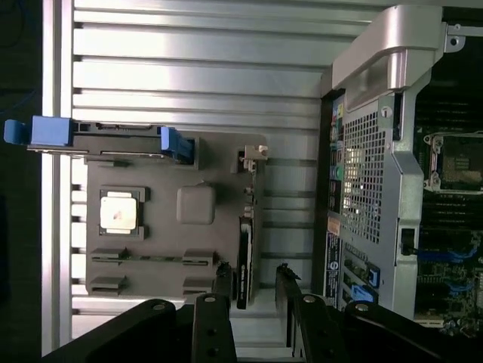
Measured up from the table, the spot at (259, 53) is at 0 mm.
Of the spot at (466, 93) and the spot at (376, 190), the spot at (466, 93) is lower.
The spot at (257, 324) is 0 mm above the table.
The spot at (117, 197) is 22 mm above the table.
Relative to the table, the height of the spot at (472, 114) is 18 mm.
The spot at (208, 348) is 302 mm above the table.
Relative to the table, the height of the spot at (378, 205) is 135 mm.
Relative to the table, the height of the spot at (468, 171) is 17 mm.
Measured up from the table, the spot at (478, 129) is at 18 mm.
